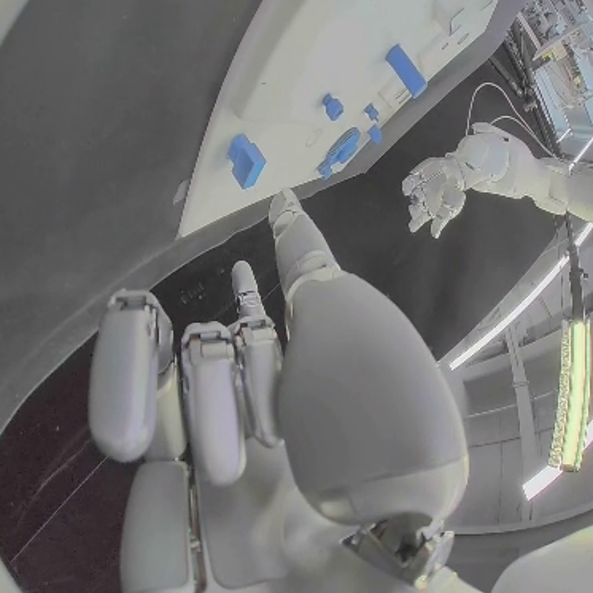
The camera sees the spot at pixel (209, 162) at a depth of 5.2 in.
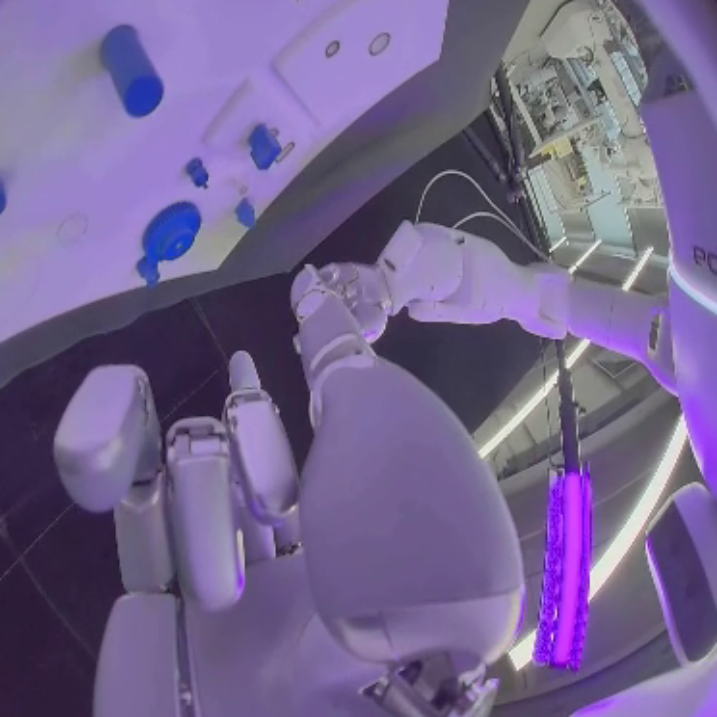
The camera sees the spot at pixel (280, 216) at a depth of 15.7 in.
